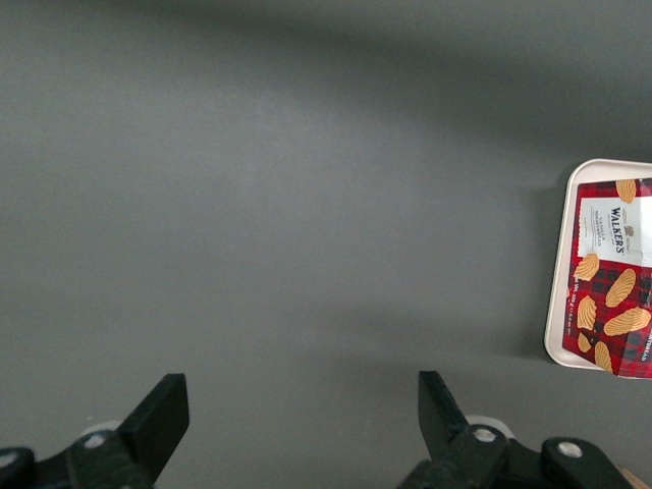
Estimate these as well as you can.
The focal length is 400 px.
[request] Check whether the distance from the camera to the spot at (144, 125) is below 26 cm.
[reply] No
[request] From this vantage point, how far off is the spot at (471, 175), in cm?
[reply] 49.0 cm
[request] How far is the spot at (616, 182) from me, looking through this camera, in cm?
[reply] 41.7 cm
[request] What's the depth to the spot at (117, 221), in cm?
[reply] 51.2 cm
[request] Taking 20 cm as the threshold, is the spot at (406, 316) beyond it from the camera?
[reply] Yes
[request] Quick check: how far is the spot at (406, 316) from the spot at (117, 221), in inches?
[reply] 15.5 in
